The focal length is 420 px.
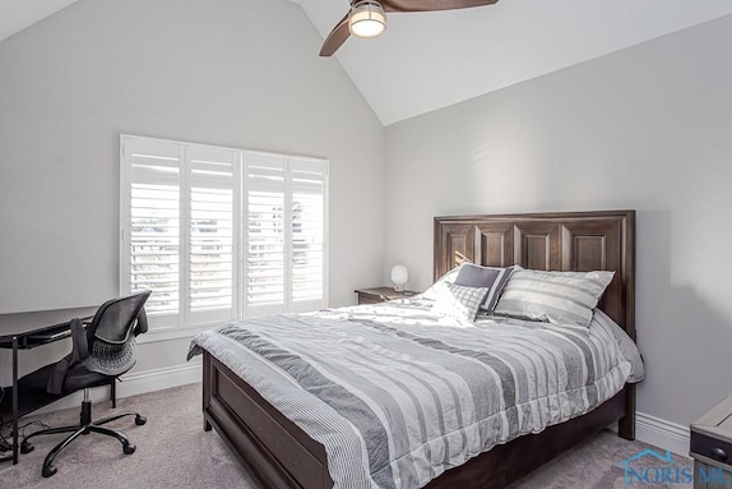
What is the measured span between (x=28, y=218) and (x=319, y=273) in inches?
102

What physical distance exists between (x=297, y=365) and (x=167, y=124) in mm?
2691

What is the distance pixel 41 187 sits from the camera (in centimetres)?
307

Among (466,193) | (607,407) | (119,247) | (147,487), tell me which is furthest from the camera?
(466,193)

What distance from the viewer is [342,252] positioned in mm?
4819

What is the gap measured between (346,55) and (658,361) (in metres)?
3.96

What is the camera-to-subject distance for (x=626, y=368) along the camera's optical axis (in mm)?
2770

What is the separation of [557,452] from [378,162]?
3.59 metres

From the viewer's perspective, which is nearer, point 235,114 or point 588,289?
point 588,289

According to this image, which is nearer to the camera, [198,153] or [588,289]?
[588,289]

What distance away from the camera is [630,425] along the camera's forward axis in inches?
115

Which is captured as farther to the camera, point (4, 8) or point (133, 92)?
point (133, 92)

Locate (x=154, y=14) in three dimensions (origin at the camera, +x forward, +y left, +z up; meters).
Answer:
(3.53, 1.82, 1.97)

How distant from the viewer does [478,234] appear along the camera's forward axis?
12.8 ft

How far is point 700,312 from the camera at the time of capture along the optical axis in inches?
106

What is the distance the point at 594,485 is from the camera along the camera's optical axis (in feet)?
7.79

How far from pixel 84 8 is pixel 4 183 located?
4.91ft

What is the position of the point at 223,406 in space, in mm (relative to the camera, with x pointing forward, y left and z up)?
(2605, 888, -1008)

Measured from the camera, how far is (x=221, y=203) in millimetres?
3888

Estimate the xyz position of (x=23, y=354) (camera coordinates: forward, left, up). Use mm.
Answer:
(3039, 2539, -813)

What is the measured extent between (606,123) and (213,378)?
3.27 m

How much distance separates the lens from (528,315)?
2.94 metres

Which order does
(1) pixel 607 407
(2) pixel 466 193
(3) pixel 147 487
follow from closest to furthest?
1. (3) pixel 147 487
2. (1) pixel 607 407
3. (2) pixel 466 193
